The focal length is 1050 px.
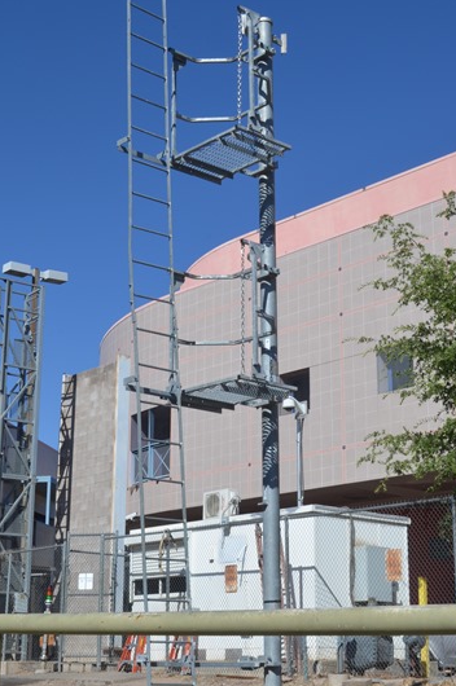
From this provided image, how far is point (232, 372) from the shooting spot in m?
45.4

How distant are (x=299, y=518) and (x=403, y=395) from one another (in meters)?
4.10

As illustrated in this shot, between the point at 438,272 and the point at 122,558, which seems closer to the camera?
the point at 438,272

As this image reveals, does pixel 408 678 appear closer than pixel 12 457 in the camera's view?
Yes

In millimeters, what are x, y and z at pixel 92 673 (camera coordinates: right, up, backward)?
(-3011, -7364, -23445)

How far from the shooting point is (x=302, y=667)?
63.9 feet

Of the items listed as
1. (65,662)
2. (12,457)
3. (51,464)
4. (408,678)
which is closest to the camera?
(408,678)

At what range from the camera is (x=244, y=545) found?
23529mm

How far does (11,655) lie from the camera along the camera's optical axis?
28943mm

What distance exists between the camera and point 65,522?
41.4m

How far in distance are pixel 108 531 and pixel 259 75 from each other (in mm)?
30030

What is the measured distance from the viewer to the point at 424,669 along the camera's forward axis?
18.4 m

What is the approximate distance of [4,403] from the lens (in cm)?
3504

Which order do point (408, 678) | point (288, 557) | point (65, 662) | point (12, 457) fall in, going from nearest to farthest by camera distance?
point (408, 678) < point (288, 557) < point (65, 662) < point (12, 457)

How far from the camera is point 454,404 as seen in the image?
59.8 feet

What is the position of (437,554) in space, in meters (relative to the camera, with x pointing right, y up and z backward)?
(7.28, -7.37, -36.62)

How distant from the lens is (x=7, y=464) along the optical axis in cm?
3503

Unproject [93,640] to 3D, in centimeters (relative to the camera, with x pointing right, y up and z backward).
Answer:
(-362, -803, -2848)

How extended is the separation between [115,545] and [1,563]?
7.31 m

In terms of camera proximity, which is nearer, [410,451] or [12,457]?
[410,451]

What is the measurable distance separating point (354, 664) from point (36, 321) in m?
19.6

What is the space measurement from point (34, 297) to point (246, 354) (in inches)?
303

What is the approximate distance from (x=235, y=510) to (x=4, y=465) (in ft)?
30.1
